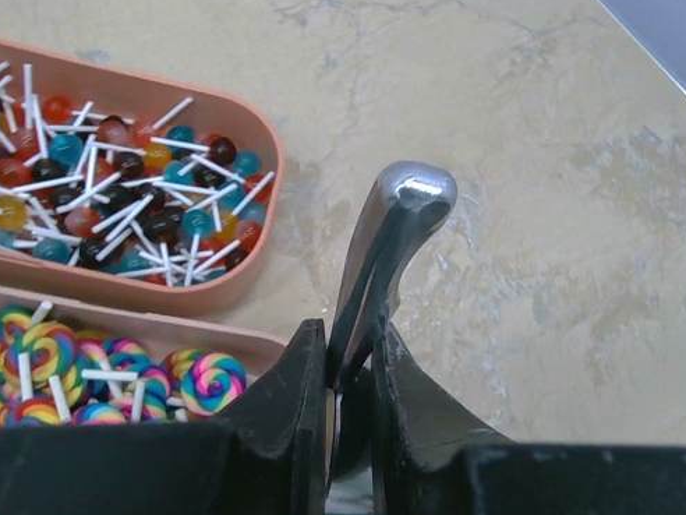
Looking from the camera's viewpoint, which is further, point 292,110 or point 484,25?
point 484,25

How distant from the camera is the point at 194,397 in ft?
0.71

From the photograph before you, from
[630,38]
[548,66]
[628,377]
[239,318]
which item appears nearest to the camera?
[239,318]

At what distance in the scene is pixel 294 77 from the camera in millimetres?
326

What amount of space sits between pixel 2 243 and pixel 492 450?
0.24 meters

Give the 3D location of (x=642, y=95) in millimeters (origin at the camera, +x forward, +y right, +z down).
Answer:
(371, 205, -111)

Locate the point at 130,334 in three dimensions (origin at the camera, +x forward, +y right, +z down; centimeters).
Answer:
(22.7, -8.8, 3.2)

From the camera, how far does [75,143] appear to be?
0.26 metres

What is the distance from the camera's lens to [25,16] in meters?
0.31

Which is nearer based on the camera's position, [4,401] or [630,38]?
[4,401]

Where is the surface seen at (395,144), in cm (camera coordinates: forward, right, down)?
(31.9, 3.0, -6.5)

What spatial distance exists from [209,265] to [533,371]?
0.17 m

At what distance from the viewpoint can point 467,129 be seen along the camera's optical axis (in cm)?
33.3

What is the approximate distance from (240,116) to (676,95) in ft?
1.01

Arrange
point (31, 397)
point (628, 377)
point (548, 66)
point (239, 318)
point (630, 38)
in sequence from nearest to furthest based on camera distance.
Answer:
point (31, 397)
point (239, 318)
point (628, 377)
point (548, 66)
point (630, 38)

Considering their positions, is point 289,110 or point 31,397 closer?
point 31,397

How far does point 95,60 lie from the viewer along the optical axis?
30.8 centimetres

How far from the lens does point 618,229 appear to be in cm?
32.2

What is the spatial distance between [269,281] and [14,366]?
0.11 meters

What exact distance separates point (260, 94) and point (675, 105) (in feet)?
0.93

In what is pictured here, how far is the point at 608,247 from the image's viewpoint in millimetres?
316

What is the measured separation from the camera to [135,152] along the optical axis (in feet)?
0.87

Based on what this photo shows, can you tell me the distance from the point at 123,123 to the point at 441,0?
0.754 ft
